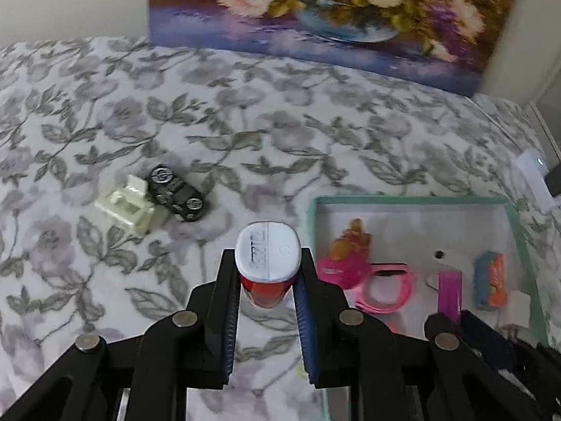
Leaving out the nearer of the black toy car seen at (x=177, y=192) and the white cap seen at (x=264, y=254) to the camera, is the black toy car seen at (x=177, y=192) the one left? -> yes
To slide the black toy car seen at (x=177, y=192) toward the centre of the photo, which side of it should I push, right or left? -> left
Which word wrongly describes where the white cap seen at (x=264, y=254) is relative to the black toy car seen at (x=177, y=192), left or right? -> left
